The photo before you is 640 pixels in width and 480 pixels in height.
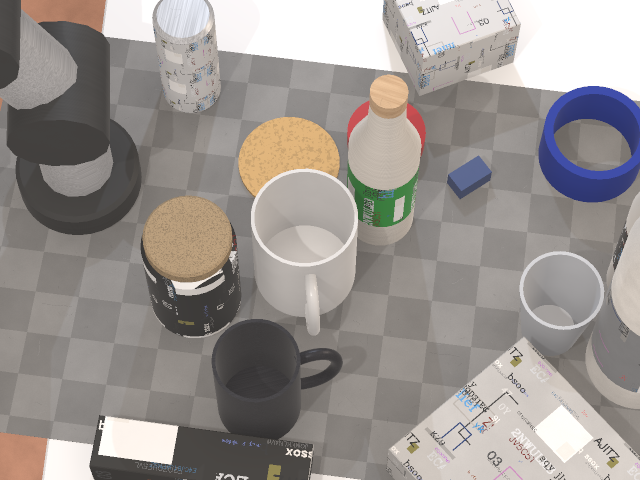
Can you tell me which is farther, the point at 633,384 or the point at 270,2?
the point at 270,2

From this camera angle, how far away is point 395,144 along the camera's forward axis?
1.530 meters

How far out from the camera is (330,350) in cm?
154.9

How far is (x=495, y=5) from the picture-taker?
1.699 meters

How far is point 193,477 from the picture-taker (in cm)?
155.5

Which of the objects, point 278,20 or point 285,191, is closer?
point 285,191

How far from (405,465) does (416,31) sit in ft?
1.299

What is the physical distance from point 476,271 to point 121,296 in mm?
311

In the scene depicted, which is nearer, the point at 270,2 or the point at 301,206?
the point at 301,206

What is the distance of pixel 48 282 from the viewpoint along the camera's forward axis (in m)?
1.667

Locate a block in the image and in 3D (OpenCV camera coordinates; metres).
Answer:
(469, 177), at (0.133, -0.055, 1.690)

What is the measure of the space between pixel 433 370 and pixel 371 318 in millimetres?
71

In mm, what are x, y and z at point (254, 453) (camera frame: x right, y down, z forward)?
(-54, 175, 1563)

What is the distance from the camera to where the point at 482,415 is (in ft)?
5.107

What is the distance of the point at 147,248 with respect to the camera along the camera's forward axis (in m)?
1.531

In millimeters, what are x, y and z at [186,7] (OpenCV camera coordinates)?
(-114, -198, 1624)

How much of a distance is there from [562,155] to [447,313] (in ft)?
0.561

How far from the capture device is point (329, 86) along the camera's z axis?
1746 mm
